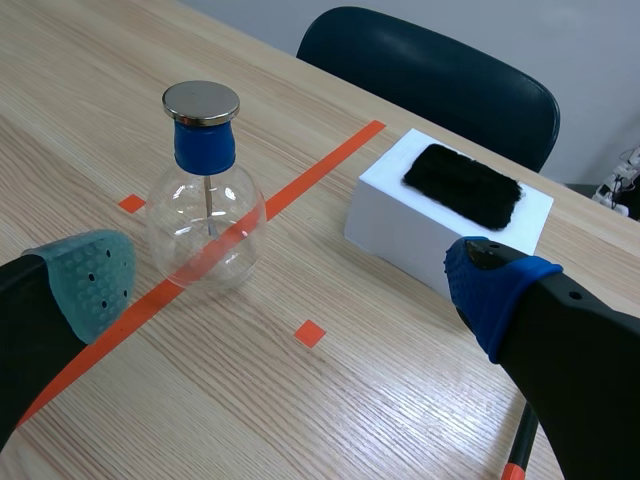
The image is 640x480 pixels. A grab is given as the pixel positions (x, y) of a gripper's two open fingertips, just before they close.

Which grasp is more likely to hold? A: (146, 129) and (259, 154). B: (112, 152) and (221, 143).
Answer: A

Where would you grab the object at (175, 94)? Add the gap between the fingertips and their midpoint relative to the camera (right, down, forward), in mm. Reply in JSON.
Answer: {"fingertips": [[150, 154], [256, 150]], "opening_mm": 67, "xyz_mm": [-79, -56, 256]}

